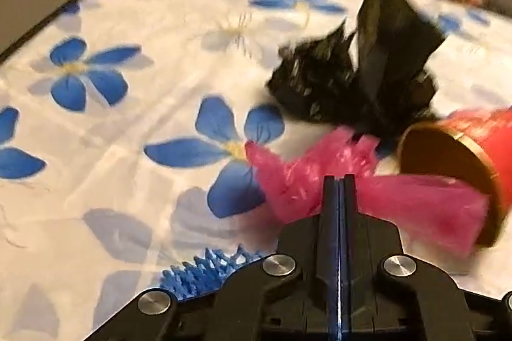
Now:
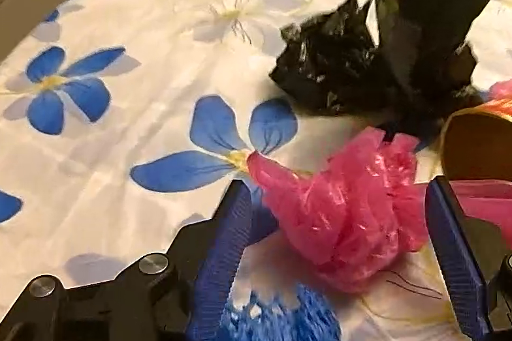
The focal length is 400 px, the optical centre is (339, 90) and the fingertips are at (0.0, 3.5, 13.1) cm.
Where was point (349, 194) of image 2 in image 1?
[322, 174]
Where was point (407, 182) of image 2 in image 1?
[367, 173]
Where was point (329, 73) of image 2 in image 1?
[315, 88]
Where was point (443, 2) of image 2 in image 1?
[409, 40]
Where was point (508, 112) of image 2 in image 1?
[453, 129]
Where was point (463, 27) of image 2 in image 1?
[420, 60]
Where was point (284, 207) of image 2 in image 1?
[271, 181]
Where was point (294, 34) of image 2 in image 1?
[288, 53]
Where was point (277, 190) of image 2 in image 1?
[267, 168]
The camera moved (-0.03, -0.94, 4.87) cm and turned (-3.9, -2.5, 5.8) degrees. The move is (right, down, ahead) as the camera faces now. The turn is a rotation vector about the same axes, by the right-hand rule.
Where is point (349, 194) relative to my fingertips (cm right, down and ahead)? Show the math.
Same point in image 1: (322, 174)
Lens distortion: small
Without the rotation = (322, 174) rotated by (3.9, 2.5, -5.8) degrees = (347, 146)
Shift in y = 146 - 194 = -48 px
Pixels from centre = 146 - 90 = 56 px
Depth = (focal length * move down - pixels from centre * move ahead) / shift = (400 * (-0.94) - 56 * 4.87) / (-48) = (-376 - 272.72) / (-48) = -648.72 / (-48) = 13.5 cm
Right of the camera = (x - centre x) * depth / focal length = (349 - 339) * 13.5 / 400 = 0.3 cm
Down from the camera = (y - centre y) * depth / focal length = (194 - 90) * 13.5 / 400 = 3.5 cm
From the fingertips = (right, down, depth) - fingertips = (0.3, 3.5, 13.5) - (0.0, 3.5, 13.1) = (0.3, 0.0, 0.4) cm
Would closing now pinch that exact spot? yes
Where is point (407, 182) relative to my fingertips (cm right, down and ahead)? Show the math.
Same point in image 1: (367, 173)
Lens distortion: small
Without the rotation = (367, 173) rotated by (3.9, 2.5, -5.8) degrees = (391, 141)
Shift in y = 141 - 182 = -41 px
Pixels from centre = 141 - 90 = 51 px
Depth = (focal length * move down - pixels from centre * move ahead) / shift = (400 * (-0.94) - 51 * 4.87) / (-41) = (-376 - 248.37) / (-41) = -624.37 / (-41) = 15.2 cm
Right of the camera = (x - centre x) * depth / focal length = (407 - 339) * 15.2 / 400 = 2.6 cm
Down from the camera = (y - centre y) * depth / focal length = (182 - 90) * 15.2 / 400 = 3.5 cm
From the fingertips = (right, down, depth) - fingertips = (2.6, 3.5, 15.2) - (0.0, 3.5, 13.1) = (2.6, 0.0, 2.1) cm
Would closing now pinch that exact spot? no
